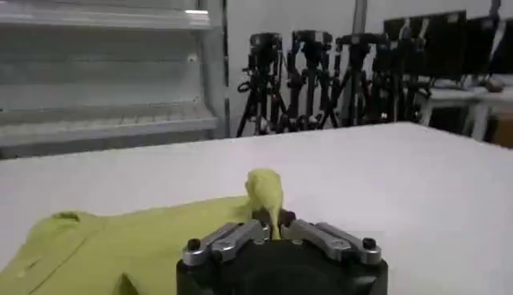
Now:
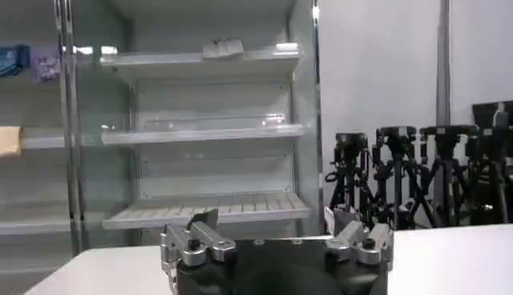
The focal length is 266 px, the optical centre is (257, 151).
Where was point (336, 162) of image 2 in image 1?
[249, 69]
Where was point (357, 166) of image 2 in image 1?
[270, 73]
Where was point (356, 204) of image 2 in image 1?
[268, 114]
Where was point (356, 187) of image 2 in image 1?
[268, 96]
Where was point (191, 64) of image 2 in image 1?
out of view
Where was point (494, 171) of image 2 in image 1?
[393, 85]
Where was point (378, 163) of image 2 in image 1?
[293, 70]
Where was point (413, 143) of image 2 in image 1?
[328, 52]
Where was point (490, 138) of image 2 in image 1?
[394, 52]
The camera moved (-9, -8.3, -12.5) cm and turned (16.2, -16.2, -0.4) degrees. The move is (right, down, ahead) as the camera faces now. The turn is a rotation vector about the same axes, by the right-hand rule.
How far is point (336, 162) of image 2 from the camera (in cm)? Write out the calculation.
Same point in image 1: (249, 69)
Lens distortion: small
With the camera's turn undone = (249, 69) rotated by (-16.2, 16.2, 0.4) degrees = (325, 146)
Shift in y = 146 - 162 = -16 px
Pixels from centre = 146 - 151 = -5 px
Depth = (focal length * move down - pixels from centre * move ahead) / shift = (266 * (-8.3) - (-5) * (-12.5)) / (-16) = (-2207.8 - 62.5) / (-16) = -2270.3 / (-16) = 141.9 cm
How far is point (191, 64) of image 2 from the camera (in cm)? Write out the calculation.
Same point in image 1: out of view, so can't triangulate
Depth ~ 119.9 cm
